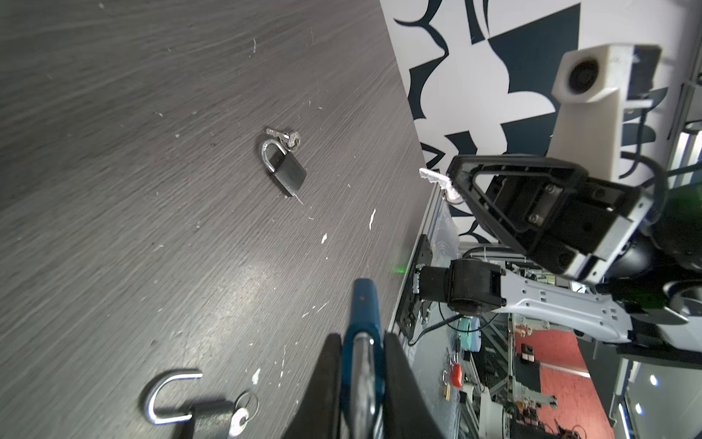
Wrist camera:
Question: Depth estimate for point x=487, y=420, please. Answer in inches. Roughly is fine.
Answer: 33 in

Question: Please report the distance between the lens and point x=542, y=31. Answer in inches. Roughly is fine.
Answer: 17 in

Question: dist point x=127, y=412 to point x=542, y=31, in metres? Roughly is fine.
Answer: 0.67 m

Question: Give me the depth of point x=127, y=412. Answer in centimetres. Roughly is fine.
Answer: 14 cm

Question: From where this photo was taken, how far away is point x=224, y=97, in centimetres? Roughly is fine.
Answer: 20 cm

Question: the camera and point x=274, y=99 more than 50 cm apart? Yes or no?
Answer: No

